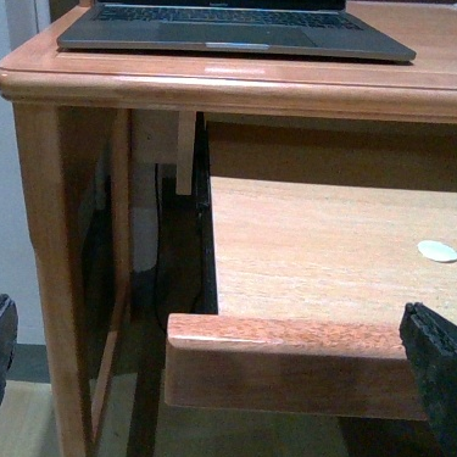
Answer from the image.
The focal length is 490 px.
end effector to the small white round disc at pixel (432, 250) axial (cm) ... 18
end effector to the desk leg at pixel (61, 141) axial (cm) ... 28
lateral correction for the desk leg at pixel (61, 141) ... left
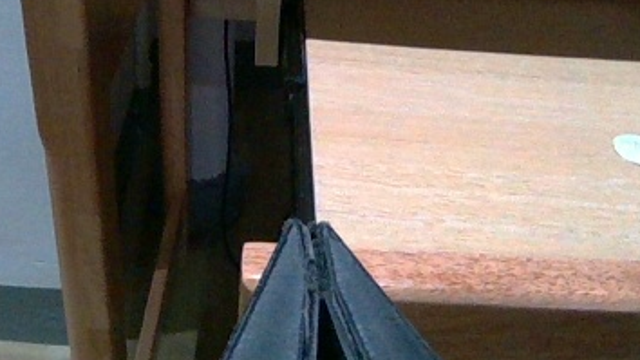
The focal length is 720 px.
end effector to the small white round disc at pixel (635, 149) axial (cm) ... 18
lateral correction for the small white round disc at pixel (635, 149) ... right
